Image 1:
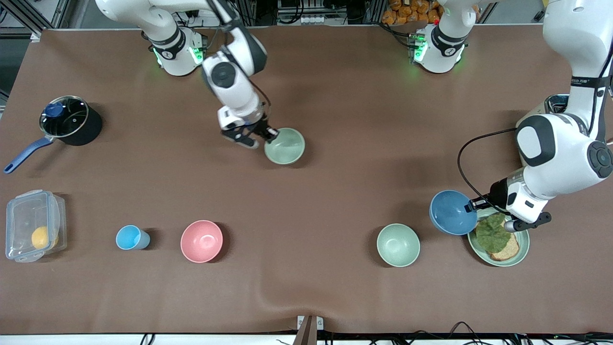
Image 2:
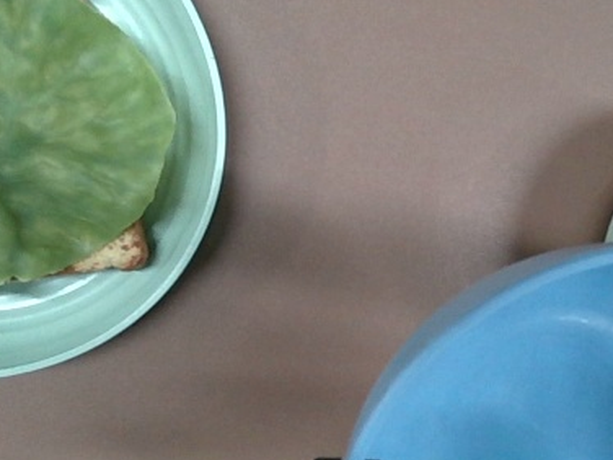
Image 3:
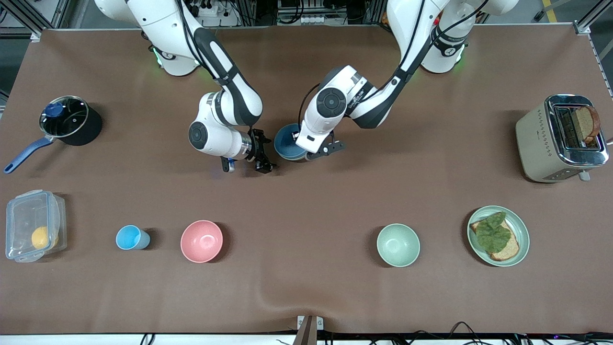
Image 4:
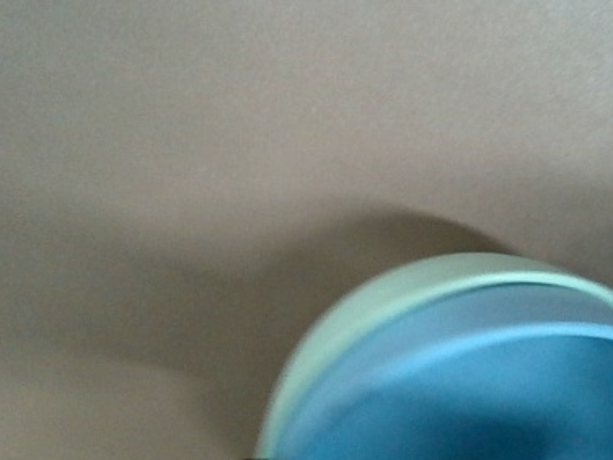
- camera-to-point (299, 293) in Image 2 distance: 30 centimetres.
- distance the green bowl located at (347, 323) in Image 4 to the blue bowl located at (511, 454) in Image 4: 9 centimetres.
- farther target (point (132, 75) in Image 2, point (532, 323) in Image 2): Point (132, 75) in Image 2.
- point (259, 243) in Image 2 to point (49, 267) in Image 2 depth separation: 4 centimetres.
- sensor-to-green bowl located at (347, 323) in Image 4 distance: 17 centimetres.
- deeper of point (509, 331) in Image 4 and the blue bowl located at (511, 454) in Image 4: The blue bowl located at (511, 454) in Image 4.
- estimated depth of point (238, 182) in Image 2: 29 centimetres.
